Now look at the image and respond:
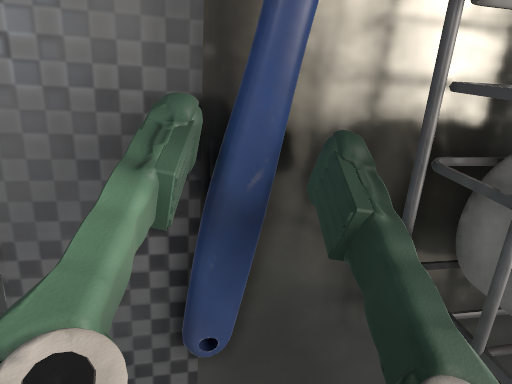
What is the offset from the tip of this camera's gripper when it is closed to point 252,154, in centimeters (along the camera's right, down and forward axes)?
(-0.2, 0.2, -0.3)

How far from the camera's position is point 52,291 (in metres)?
0.06

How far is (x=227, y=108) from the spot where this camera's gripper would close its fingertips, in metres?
0.03

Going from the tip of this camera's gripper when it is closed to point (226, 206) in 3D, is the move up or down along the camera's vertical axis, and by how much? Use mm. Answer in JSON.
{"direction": "down", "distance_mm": 20}

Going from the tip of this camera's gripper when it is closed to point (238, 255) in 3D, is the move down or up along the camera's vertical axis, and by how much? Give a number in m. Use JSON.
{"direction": "down", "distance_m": 0.041}

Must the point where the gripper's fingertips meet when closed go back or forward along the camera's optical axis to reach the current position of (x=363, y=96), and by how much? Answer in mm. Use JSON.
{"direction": "forward", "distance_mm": 27}

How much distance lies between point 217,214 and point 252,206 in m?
0.01

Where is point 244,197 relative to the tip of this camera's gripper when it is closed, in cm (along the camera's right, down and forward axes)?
(-0.5, 1.7, 0.6)

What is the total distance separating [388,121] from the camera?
168 mm

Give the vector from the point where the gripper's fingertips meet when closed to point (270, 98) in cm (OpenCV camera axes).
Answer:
(0.4, -1.6, -1.3)

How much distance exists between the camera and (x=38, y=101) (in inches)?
5.34

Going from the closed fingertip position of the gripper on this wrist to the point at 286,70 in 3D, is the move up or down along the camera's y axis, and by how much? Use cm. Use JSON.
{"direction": "up", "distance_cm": 2.4}

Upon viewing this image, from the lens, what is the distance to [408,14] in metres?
0.15

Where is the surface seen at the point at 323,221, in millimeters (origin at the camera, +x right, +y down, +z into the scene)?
(22, 10, 123)

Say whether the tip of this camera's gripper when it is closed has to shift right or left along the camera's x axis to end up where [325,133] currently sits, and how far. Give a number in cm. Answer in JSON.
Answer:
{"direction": "right", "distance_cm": 2.9}

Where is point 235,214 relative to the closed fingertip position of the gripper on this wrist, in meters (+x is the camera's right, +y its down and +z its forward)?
(-0.009, 0.023, 0.009)

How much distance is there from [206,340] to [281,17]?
144 mm

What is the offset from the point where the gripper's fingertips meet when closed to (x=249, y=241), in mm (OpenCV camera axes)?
(-3, 35, 17)

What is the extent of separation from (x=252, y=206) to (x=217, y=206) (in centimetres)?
1.3

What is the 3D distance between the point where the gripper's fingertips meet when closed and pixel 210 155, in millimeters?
29
